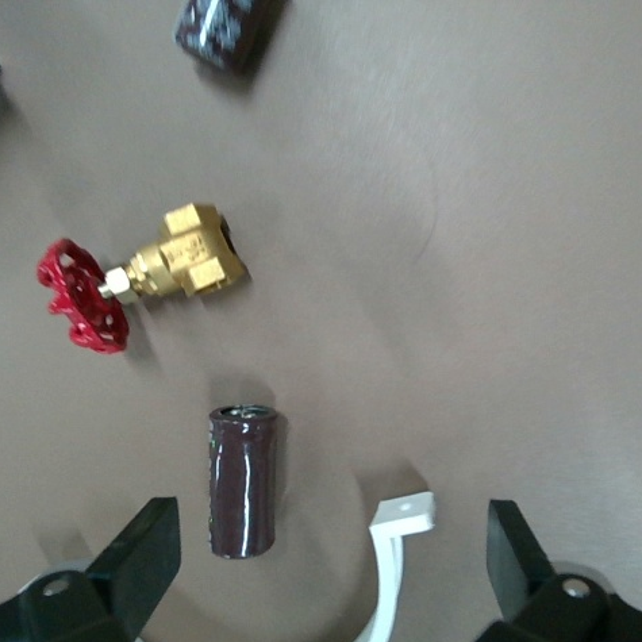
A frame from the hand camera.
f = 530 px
Prompt: Is there more horizontal room between the red handwheel and the right edge of the photo than between it and the left edge?
Response: Yes.

Prompt: If the image were displayed upside down on a monitor, which of the electrolytic capacitor or the red handwheel would a viewer see further down the screen?
Response: The red handwheel.

Prompt: If you slide a card upward over the picture from the bottom, which of the electrolytic capacitor or the red handwheel disappears later?
Response: The red handwheel.

Prompt: Which vertical line of a 3x3 composition grid lies farther from the red handwheel: right or left?
Response: Right.

